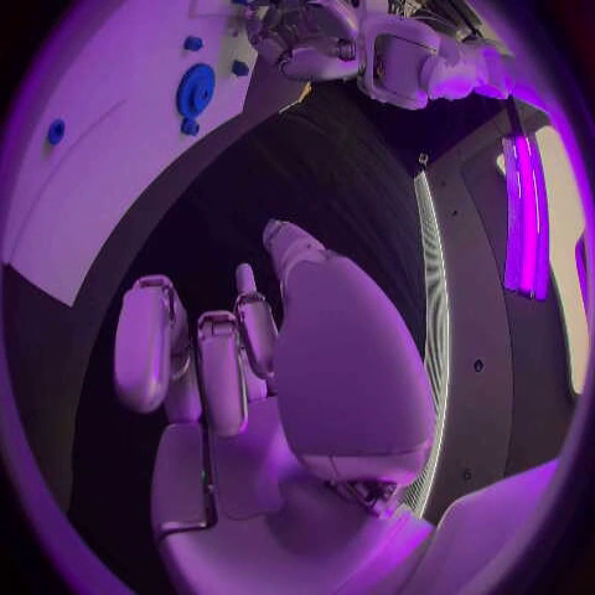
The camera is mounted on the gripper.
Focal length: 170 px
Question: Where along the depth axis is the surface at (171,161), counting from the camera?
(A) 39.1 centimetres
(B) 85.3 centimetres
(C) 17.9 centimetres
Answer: (C) 17.9 centimetres

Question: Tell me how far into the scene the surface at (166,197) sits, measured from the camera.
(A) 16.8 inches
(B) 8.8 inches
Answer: (B) 8.8 inches

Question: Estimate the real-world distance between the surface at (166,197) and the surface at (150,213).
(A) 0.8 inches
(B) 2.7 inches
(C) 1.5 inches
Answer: (C) 1.5 inches

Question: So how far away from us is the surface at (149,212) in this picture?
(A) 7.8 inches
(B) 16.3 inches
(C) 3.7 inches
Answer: (A) 7.8 inches

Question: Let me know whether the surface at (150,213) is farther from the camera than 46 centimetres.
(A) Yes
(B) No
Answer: (B) No

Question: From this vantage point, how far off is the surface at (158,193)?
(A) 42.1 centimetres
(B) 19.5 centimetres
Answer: (B) 19.5 centimetres

